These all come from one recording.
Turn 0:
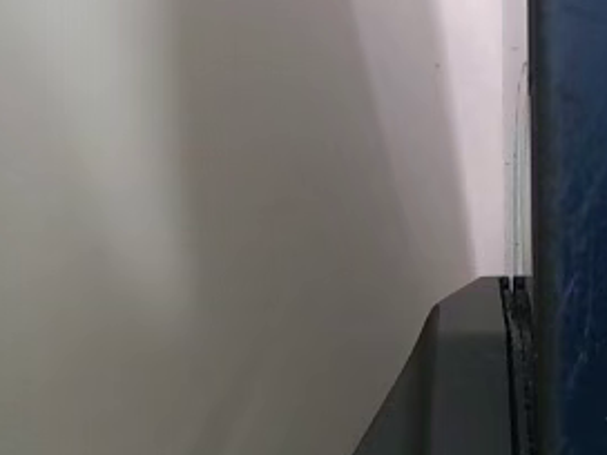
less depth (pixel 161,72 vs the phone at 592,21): phone at 592,21
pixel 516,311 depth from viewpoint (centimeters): 8
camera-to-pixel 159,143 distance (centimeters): 12
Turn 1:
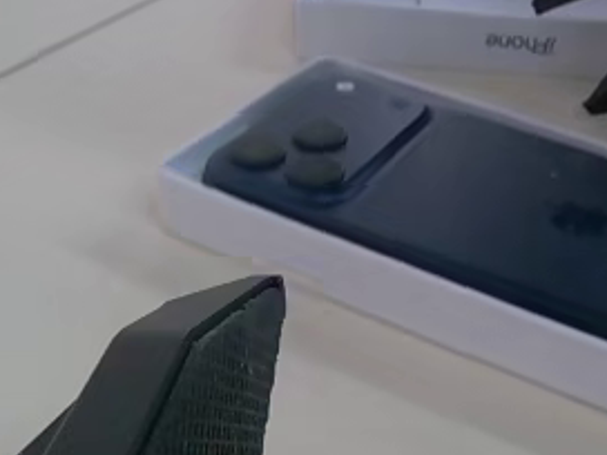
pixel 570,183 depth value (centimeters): 24
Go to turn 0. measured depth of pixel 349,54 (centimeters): 16
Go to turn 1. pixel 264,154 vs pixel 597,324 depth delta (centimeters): 5
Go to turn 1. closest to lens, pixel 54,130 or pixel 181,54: pixel 54,130
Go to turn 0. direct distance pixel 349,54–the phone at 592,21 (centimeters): 10
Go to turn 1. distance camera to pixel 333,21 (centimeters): 35
